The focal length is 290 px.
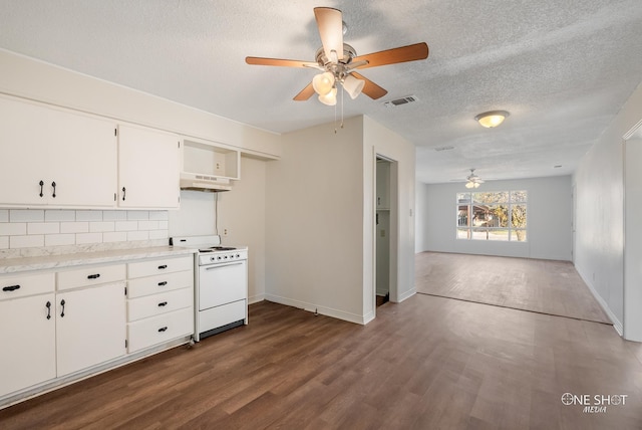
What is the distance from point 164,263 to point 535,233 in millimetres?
10602

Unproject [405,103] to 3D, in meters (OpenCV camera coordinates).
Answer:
(0.97, -1.27, 3.36)

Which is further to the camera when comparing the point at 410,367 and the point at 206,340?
the point at 206,340

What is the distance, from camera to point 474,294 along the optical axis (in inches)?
200

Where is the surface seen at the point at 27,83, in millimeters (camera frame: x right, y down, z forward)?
(-2442, -1090, 2438)

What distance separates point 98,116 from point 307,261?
294 cm

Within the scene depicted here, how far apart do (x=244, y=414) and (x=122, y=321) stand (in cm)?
148

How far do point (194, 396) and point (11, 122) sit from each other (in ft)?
8.58

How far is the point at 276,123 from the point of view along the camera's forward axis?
4113mm

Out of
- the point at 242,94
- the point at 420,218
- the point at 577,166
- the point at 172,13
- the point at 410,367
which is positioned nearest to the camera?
the point at 172,13

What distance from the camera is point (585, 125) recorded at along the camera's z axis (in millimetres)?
4051

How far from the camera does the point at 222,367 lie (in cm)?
268

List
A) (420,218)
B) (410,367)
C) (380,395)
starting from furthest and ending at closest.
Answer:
(420,218)
(410,367)
(380,395)

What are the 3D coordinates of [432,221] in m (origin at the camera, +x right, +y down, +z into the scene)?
(4.33, 0.25, 11.33)

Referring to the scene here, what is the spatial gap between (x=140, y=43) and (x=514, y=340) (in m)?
4.55

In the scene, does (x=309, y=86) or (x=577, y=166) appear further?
(x=577, y=166)

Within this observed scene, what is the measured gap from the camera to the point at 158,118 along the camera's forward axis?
10.7 ft

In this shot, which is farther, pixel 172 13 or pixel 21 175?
pixel 21 175

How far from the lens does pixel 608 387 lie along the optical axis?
7.76 feet

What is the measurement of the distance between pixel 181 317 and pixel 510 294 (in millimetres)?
5190

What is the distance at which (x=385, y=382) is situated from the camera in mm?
2441

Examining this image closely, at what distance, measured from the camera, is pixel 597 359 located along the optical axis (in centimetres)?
283

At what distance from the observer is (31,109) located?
8.01 ft
